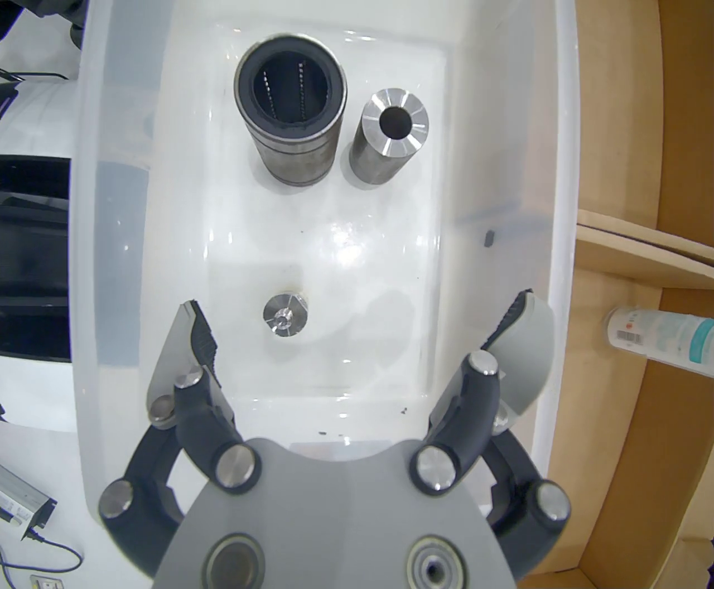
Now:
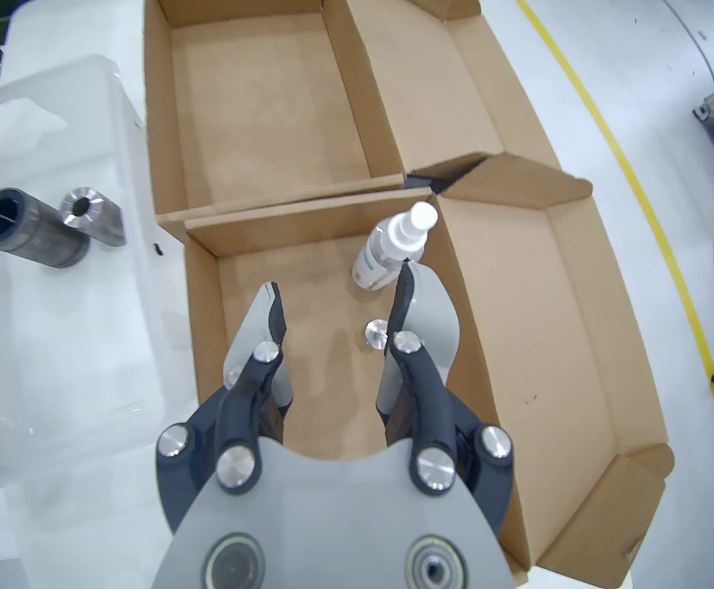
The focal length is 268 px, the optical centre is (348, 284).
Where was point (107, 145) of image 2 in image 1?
[394, 21]
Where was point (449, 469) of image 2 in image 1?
on the gripper
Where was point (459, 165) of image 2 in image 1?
out of view
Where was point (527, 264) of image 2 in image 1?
out of view
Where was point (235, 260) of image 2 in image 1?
hidden
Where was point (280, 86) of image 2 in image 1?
[608, 43]
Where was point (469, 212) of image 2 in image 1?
out of view
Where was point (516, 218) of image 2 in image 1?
out of view
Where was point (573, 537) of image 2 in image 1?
out of view
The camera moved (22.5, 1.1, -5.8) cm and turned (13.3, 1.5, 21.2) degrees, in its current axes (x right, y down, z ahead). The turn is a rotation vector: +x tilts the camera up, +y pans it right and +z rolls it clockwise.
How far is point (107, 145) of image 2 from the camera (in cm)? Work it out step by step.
In image 1: (394, 21)
Lens distortion: too large to triangulate
Depth: about 27.2 cm
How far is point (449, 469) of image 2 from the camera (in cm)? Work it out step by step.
In image 1: it moves with the camera, so can't triangulate
Depth: about 5.6 cm
